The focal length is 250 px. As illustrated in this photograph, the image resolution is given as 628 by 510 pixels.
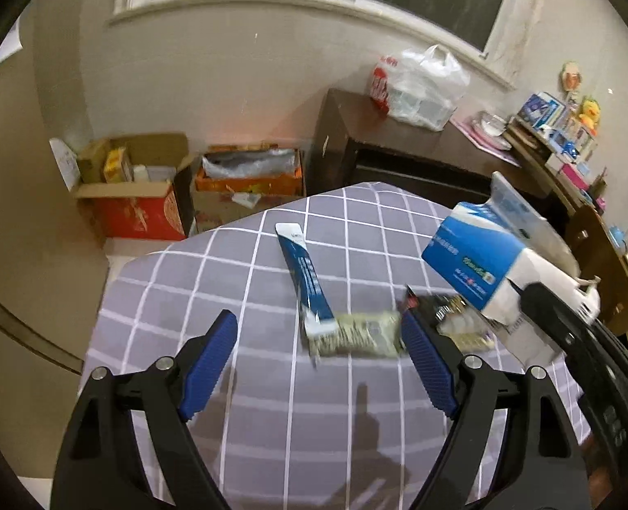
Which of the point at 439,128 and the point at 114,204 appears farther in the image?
the point at 114,204

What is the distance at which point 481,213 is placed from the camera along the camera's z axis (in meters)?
0.133

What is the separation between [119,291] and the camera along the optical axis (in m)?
0.151

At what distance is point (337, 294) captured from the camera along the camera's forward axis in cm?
19.2

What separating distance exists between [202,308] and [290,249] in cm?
8.2

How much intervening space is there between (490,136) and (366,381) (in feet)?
3.510

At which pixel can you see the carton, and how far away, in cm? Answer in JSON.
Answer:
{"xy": [473, 259], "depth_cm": 12.3}

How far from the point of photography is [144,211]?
81.2 cm

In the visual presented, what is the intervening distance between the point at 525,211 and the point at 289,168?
0.736 meters

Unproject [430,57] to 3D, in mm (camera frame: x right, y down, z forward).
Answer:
(331, -561, 501)

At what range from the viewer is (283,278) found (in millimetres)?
191

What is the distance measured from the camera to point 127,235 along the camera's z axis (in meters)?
0.898

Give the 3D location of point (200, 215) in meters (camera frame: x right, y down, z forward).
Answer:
(-0.389, -0.133, 0.797)

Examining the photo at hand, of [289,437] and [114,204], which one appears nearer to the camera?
[289,437]

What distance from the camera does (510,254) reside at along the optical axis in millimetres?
108

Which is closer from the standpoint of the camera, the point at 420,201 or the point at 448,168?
the point at 420,201

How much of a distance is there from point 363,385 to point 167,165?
1079 millimetres

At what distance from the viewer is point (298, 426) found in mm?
129
